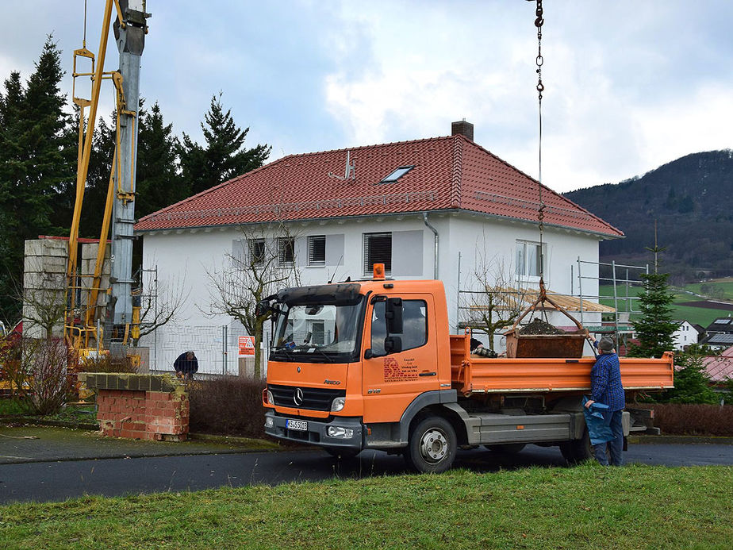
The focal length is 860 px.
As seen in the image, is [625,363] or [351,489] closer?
[351,489]

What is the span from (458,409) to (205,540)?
546 centimetres

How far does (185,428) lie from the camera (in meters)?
13.2

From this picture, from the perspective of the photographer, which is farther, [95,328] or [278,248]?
[278,248]

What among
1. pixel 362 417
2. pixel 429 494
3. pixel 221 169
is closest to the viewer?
pixel 429 494

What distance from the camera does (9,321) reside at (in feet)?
144

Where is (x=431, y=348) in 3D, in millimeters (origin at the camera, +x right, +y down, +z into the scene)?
(843, 940, 11039)

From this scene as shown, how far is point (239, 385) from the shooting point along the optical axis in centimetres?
1410

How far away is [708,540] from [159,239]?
3040cm

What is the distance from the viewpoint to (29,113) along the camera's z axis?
172 ft

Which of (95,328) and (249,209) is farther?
(249,209)

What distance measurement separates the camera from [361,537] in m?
6.36

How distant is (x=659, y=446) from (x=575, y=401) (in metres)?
5.54

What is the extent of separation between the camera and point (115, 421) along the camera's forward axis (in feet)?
44.1

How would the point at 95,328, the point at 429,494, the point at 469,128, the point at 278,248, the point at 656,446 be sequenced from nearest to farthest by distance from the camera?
the point at 429,494 < the point at 656,446 < the point at 95,328 < the point at 278,248 < the point at 469,128

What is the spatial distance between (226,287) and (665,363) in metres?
20.4

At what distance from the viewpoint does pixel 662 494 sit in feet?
26.8

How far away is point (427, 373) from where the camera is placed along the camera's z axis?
35.9 ft

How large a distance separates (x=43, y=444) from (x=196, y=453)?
2309 millimetres

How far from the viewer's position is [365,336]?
34.8ft

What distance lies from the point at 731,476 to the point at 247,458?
20.3 feet

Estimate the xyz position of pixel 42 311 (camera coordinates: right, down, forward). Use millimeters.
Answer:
(-8299, 934, 21938)

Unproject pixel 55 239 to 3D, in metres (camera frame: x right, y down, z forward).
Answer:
(-8.68, -1.00, 23.95)
